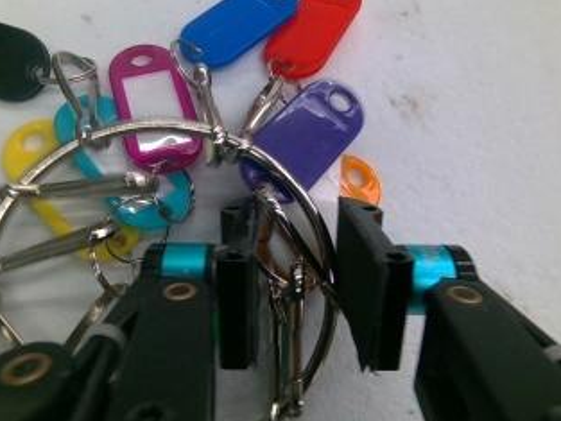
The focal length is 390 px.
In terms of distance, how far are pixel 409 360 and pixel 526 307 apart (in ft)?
0.159

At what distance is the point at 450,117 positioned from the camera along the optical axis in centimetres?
14.3

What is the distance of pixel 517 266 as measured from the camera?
0.130 metres

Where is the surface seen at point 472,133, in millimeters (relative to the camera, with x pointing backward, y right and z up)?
(-143, 68, 28)

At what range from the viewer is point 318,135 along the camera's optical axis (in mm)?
118

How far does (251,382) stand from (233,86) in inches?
3.55

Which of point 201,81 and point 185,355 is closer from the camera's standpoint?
point 185,355

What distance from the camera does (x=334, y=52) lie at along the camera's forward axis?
14.1cm

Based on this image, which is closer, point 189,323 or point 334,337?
point 189,323

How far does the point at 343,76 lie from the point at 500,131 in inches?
2.42

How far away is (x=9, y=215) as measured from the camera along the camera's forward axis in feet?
0.327

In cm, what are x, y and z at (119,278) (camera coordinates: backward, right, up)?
(-10.2, -4.3, -1.8)

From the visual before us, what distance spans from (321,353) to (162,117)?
7.9 centimetres

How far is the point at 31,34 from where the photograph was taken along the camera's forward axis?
11.2 centimetres

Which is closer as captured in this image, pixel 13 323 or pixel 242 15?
pixel 13 323

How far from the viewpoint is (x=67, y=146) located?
0.103 meters

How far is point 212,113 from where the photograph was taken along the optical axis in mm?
118

